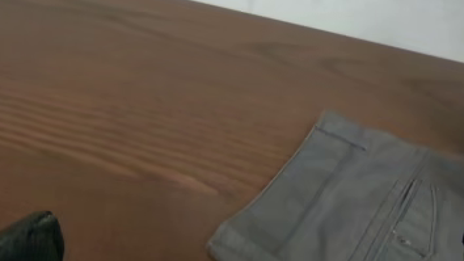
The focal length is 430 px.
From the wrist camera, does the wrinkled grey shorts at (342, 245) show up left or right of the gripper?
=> Hmm, right.
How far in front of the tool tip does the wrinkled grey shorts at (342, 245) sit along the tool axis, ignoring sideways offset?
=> Close to 0.150 m.
